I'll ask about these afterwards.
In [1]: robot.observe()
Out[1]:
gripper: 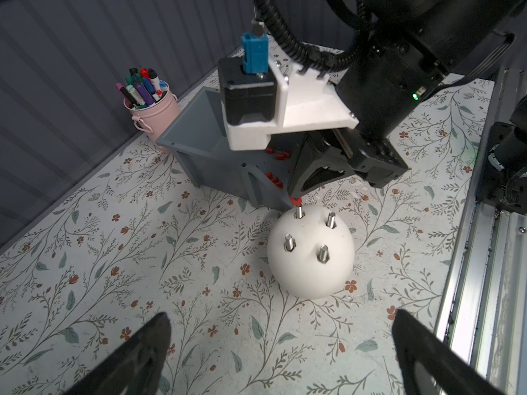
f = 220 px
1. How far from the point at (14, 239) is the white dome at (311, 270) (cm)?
60 centimetres
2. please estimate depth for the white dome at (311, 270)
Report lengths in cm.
25 centimetres
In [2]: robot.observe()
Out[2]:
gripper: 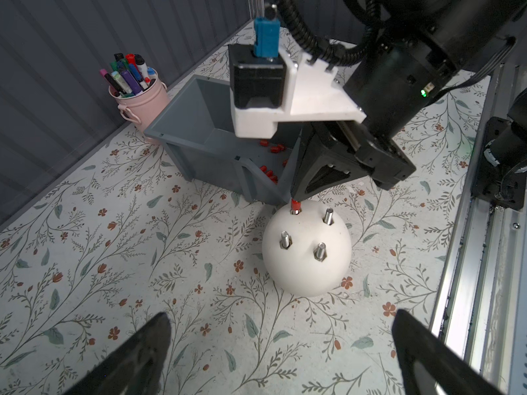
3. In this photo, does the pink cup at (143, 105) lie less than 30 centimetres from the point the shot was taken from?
no
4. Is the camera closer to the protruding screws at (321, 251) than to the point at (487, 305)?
yes
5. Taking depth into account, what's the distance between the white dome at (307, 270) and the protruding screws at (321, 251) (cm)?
3 centimetres
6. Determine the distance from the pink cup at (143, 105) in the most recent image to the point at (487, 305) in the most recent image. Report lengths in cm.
64 centimetres
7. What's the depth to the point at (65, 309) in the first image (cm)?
39 centimetres
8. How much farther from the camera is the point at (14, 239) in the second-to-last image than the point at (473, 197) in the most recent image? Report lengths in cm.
12 centimetres
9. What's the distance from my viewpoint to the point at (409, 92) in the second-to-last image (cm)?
14 centimetres
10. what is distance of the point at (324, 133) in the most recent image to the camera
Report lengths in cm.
17 centimetres
